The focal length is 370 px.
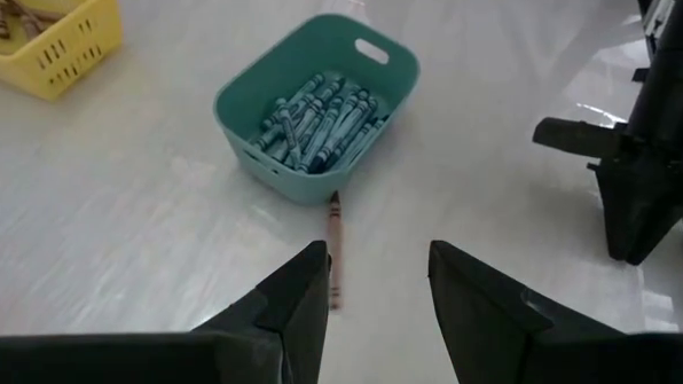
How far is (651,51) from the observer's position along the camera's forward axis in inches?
18.74

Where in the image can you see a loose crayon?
[334,251]

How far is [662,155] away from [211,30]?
15.81 inches

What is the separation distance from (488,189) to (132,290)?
0.921 ft

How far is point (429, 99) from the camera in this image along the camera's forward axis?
36.7 cm

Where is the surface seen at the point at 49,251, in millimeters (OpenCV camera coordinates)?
(-190, 39, 240)

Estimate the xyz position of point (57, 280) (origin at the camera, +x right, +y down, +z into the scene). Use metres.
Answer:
(-0.178, 0.056, 0.232)

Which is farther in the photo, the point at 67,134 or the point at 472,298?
the point at 67,134

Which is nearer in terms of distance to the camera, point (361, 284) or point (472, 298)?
point (472, 298)

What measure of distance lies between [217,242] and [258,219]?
33 millimetres

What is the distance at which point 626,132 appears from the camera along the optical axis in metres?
0.27

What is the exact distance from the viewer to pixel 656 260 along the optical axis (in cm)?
30.4

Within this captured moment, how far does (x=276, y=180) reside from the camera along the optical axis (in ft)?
0.87

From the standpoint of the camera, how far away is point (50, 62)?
291 millimetres

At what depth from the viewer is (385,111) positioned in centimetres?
33.9

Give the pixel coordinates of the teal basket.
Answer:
(261, 87)

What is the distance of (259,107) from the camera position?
0.30m

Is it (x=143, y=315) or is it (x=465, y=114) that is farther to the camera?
(x=465, y=114)

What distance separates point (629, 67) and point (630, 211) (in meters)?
0.28
